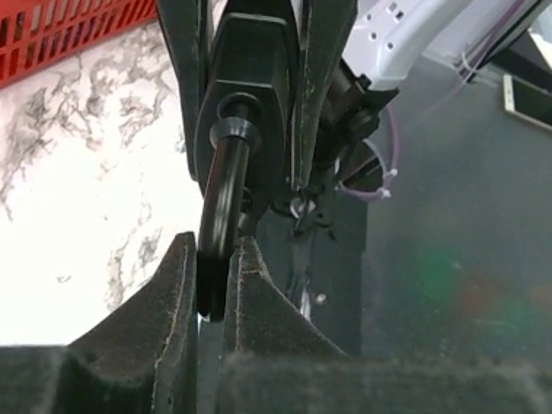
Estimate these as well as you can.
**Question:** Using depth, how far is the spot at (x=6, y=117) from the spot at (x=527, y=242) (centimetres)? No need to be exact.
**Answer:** 63

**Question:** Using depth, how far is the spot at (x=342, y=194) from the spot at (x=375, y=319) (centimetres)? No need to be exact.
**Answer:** 14

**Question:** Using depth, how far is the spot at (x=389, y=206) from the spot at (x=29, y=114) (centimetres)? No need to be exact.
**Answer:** 41

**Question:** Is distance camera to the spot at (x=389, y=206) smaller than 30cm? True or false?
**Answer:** False.

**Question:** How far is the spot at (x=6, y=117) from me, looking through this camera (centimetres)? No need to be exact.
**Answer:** 52

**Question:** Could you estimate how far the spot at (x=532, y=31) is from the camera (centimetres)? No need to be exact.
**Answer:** 104

